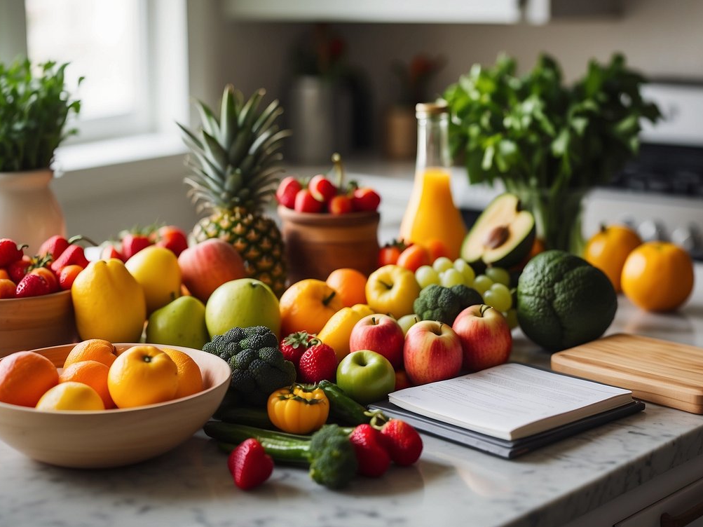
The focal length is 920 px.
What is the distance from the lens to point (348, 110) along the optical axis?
354 centimetres

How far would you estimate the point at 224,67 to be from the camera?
3.36 m

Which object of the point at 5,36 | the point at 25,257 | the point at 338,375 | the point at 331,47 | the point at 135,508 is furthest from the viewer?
the point at 331,47

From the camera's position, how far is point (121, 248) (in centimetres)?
154

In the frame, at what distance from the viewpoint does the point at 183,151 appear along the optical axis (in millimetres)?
3134

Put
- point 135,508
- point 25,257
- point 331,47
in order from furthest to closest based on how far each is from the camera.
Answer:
point 331,47 > point 25,257 > point 135,508

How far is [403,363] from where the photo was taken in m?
1.26

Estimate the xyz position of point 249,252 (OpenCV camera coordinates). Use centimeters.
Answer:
(-17, -2, 155)

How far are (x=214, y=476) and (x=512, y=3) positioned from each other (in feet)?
6.74

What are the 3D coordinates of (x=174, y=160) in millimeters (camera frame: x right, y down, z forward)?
(-593, -345, 3100)

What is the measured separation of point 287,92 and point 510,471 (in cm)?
278

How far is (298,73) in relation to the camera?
354cm

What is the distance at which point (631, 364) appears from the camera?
1274 millimetres

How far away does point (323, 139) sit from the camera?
11.4ft

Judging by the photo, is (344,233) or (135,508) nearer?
(135,508)

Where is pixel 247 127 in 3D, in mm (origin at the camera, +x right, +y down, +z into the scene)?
(-181, -236, 1602)

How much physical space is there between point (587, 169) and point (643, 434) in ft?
2.54

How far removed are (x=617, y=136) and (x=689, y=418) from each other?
733mm

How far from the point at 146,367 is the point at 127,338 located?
33 centimetres

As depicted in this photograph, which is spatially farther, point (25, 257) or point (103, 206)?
point (103, 206)

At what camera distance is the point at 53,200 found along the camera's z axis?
5.36 ft

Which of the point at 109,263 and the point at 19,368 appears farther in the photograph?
the point at 109,263

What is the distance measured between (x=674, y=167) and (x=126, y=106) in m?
1.84
